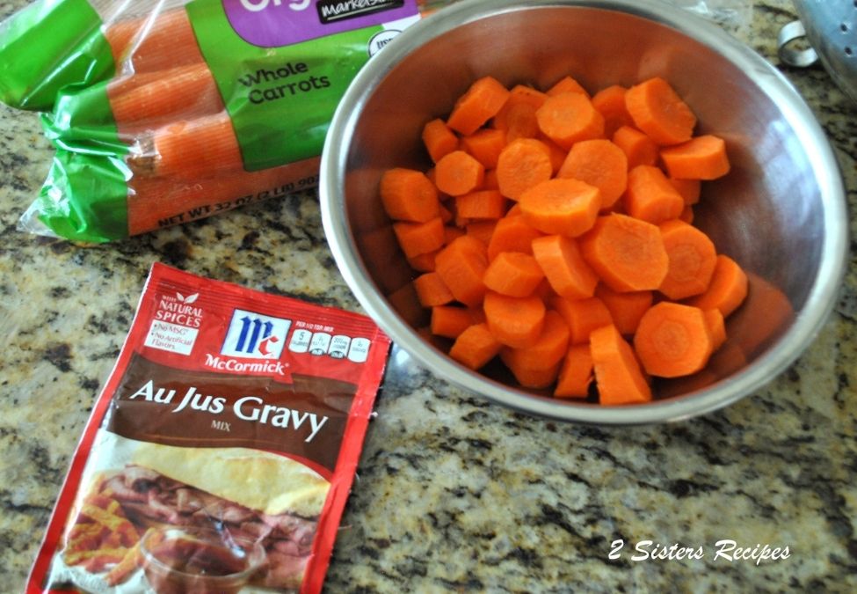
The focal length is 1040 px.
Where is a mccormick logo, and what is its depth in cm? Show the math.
Position in the image: (255, 335)
Endpoints: (226, 338), (287, 333)
Apparent span = √((287 - 226)² + (338 - 333)²) = 61 px
True span ≈ 2.6 cm
Distance from the camera = focal length × true span / apparent span = 1040 × 2.6 / 61 = 44.3 cm
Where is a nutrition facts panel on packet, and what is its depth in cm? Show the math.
Position in the image: (330, 345)
Endpoints: (290, 340), (368, 351)
Apparent span = √((368 - 290)² + (351 - 340)²) = 79 px
True span ≈ 3.3 cm
Distance from the camera = focal length × true span / apparent span = 1040 × 3.3 / 79 = 43.4 cm
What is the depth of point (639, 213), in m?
0.424
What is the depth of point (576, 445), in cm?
42.1
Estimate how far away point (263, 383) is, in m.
0.426
